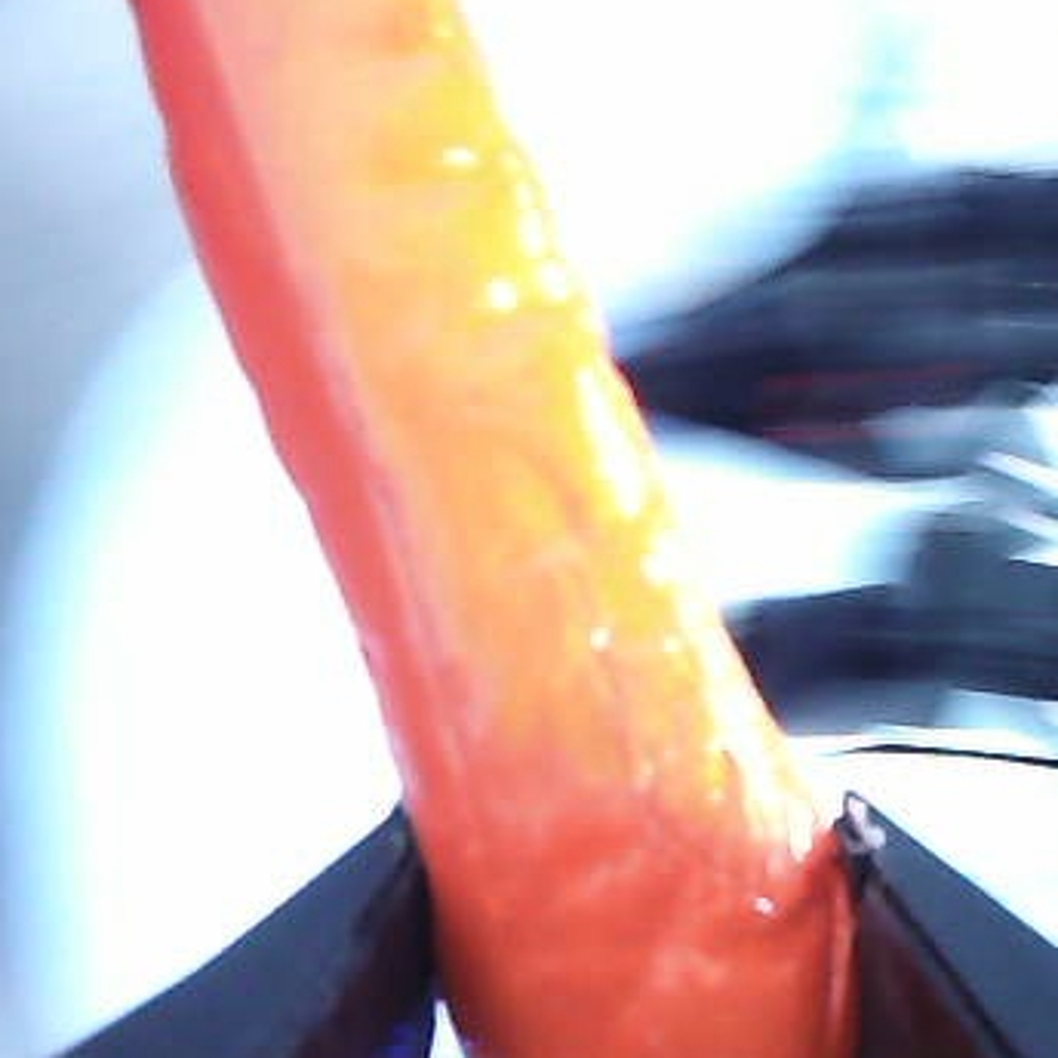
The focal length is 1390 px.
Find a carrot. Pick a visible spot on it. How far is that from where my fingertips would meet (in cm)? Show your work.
Where the fingertips would meet: at (637, 837), depth ≈ 13.3 cm
Carrot: at (462, 524), depth ≈ 11.4 cm
Forward = object depth - fingertip depth = 11.4 - 13.3 = -1.9 cm
Right of the fingertips ≈ -1.4 cm
Down from the fingertips ≈ -2.9 cm
Distance = √(forward² + right² + down²) = √((-1.9)² + (-1.4)² + (-2.9)²) = 3.7 cm
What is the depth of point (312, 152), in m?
0.12
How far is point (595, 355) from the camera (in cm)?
12.3
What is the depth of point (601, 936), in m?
0.11
